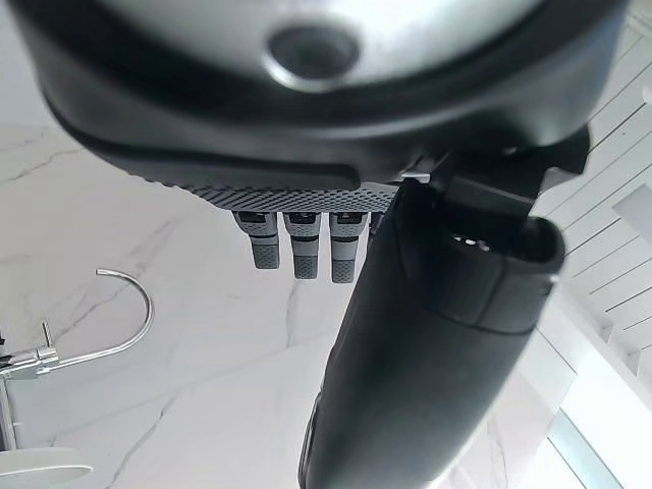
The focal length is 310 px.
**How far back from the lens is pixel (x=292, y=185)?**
7.0cm.

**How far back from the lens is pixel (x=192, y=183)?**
7.1cm.

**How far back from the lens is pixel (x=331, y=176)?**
6.5cm.

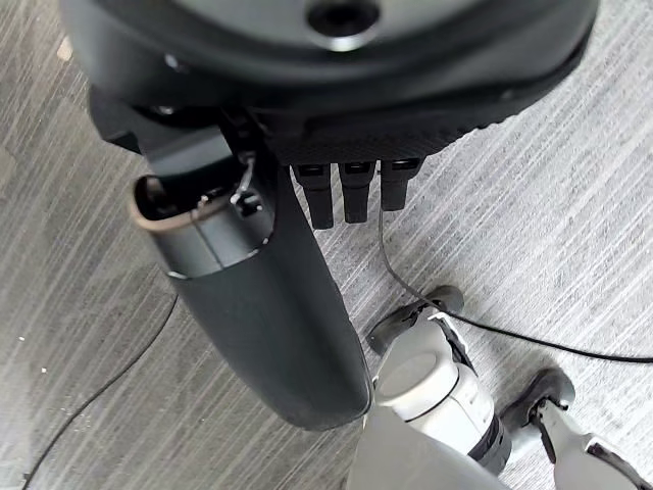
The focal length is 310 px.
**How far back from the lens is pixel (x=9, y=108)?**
85.2cm.

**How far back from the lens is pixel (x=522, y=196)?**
56.1cm.

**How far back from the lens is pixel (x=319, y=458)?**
65.3cm.

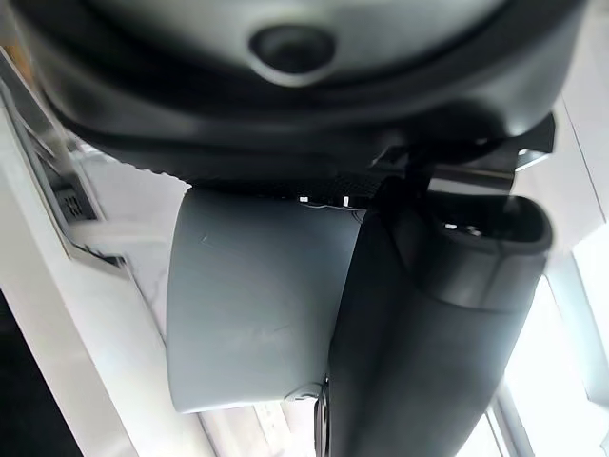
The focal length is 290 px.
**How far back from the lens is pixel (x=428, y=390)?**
6.3cm.

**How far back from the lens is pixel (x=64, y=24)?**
3.9cm.

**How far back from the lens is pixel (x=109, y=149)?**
6.1cm.

